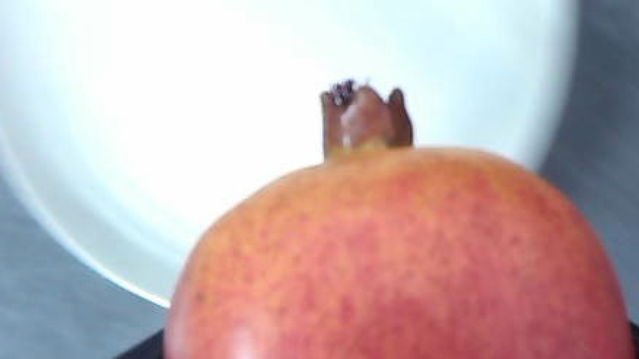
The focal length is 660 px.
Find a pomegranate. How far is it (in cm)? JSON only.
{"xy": [400, 353], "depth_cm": 8.1}
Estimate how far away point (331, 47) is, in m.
0.231
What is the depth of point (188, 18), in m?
0.239
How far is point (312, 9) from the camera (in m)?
0.231
